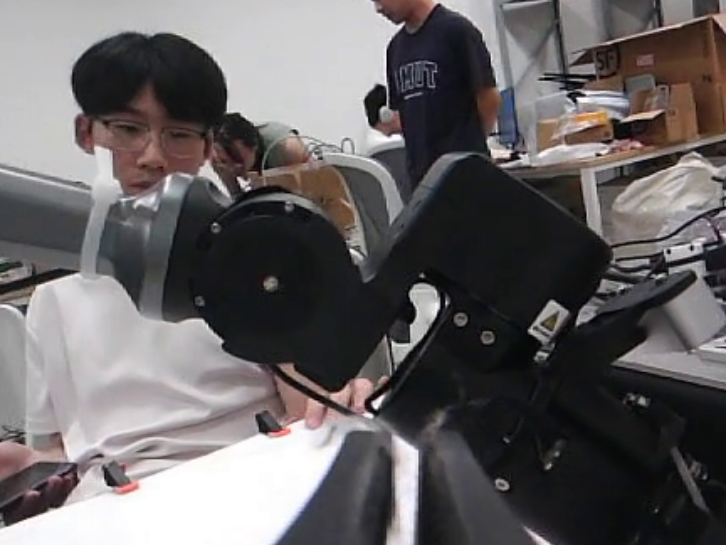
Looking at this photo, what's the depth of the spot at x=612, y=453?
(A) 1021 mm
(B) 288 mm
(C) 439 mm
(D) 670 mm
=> B
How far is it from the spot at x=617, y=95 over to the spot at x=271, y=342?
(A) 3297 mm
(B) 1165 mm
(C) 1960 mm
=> A
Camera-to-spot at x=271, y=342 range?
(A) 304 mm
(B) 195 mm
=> A
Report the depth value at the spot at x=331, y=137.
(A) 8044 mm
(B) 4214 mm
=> B
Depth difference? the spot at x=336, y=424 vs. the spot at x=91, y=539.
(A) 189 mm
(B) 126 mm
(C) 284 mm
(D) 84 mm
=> B
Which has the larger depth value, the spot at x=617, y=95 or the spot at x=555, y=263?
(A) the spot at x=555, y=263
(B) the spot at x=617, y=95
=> B
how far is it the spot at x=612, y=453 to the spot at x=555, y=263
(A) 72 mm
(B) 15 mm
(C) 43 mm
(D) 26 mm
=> A
